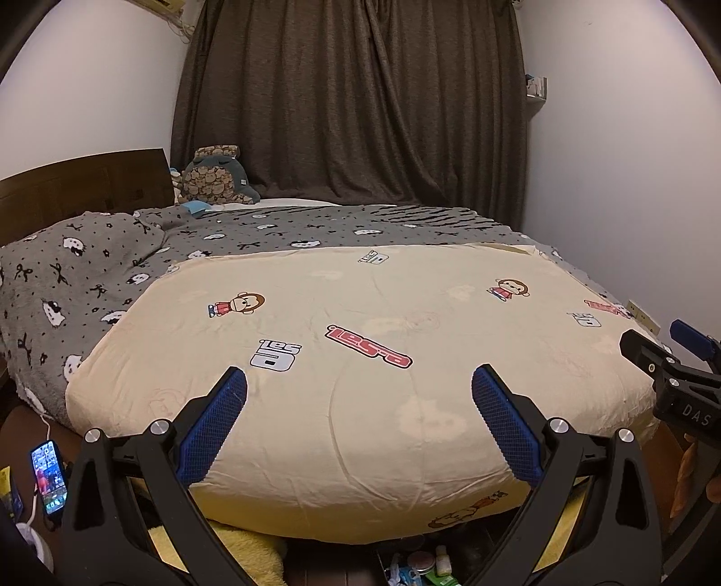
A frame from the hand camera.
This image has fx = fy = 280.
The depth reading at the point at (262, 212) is 135 cm.
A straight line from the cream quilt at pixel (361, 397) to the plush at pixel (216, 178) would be 170 cm long.
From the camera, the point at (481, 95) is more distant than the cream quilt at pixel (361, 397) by 113 cm.
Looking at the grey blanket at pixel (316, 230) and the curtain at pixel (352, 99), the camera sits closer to the grey blanket.
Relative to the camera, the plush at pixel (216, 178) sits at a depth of 148 cm.
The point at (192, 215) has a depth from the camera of 121 cm.
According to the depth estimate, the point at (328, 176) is 164 cm from the camera.
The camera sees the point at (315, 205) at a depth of 152 cm.
